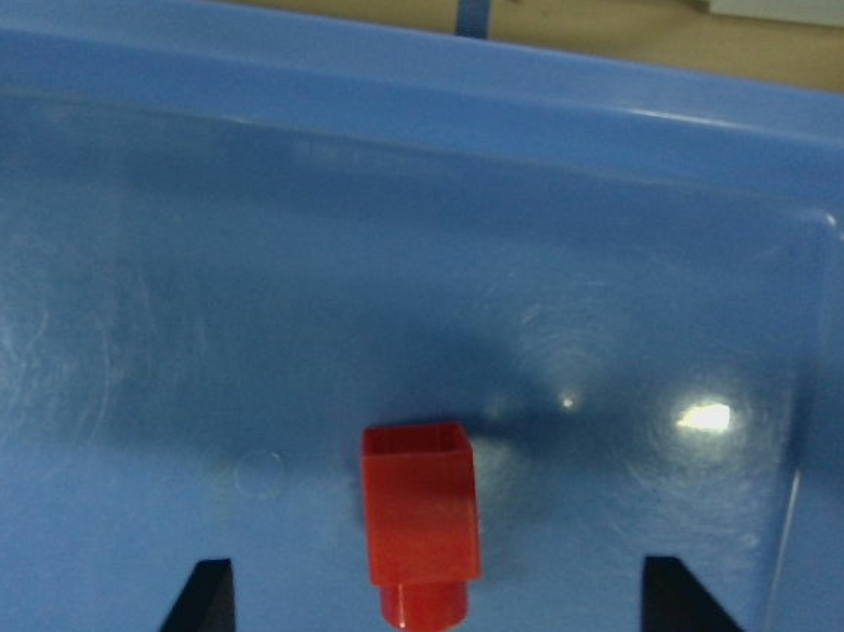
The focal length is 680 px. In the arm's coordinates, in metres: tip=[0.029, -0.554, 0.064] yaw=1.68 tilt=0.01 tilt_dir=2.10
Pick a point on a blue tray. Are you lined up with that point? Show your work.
Blue tray: pixel (226, 239)
Spot straight below the gripper: (432, 525)
Offset right in the picture ≈ -0.061 m
Offset up in the picture ≈ 0.079 m
Picture right, in the arm's axes = (cos(yaw), sin(yaw)) = (cos(1.68), sin(1.68)) = (-0.109, 0.994)
Picture up, in the arm's axes = (-sin(yaw), cos(yaw)) = (-0.994, -0.109)
Move = offset right × picture right + offset up × picture up = -0.061 × (-0.109, 0.994) + 0.079 × (-0.994, -0.109) = (-0.072, -0.069) m
New position = tip + move = (0.029, -0.554) + (-0.072, -0.069) = (-0.043, -0.623) m
Distance to move = √((-0.072)² + (-0.069)²) = 0.100 m
Lined up (within 0.02 m)? 0.100 ≥ 0.02, so no
